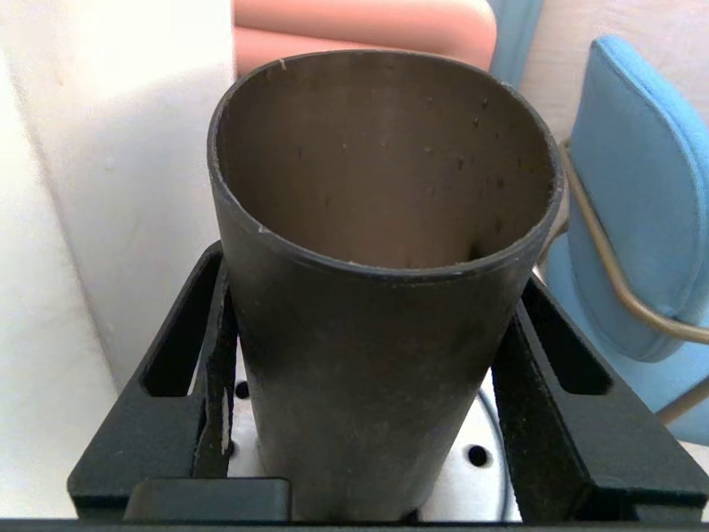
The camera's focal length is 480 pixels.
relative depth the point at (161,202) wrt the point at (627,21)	-0.811 m.
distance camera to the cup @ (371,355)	0.085 m.
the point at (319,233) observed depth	0.144 m.
